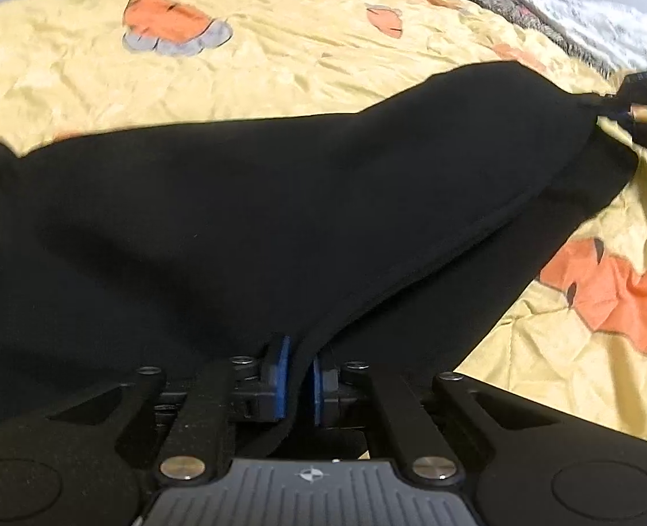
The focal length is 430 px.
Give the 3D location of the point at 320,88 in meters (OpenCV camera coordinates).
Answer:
(-0.002, -0.131, 0.303)

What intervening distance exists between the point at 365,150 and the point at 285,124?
0.049 m

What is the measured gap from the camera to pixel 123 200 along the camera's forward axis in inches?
6.96

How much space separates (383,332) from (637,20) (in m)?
1.190

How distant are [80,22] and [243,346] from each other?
407 millimetres

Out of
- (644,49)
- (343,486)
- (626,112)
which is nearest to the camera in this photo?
(343,486)

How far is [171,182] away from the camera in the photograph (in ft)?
0.620

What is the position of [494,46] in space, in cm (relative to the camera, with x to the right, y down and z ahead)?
(23.3, -28.8, 48.9)

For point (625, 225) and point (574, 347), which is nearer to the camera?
point (574, 347)

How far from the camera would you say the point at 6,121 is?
22.4 cm

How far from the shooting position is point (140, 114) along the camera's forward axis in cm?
24.6

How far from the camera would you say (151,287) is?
157mm

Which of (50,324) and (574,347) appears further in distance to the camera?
(574,347)

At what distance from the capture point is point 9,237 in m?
0.150

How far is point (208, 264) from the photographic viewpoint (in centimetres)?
16.7

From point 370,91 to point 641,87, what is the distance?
0.278 meters

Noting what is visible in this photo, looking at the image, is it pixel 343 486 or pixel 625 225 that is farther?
pixel 625 225

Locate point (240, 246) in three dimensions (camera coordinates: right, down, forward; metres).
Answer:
(-0.035, -0.007, 0.175)

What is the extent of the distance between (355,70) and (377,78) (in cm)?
2.0

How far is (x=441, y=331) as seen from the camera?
6.75 inches

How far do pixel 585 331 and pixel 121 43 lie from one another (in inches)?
16.21

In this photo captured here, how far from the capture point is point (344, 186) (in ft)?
0.670

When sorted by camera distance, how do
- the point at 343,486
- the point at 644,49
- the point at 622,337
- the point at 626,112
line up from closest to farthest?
1. the point at 343,486
2. the point at 622,337
3. the point at 626,112
4. the point at 644,49
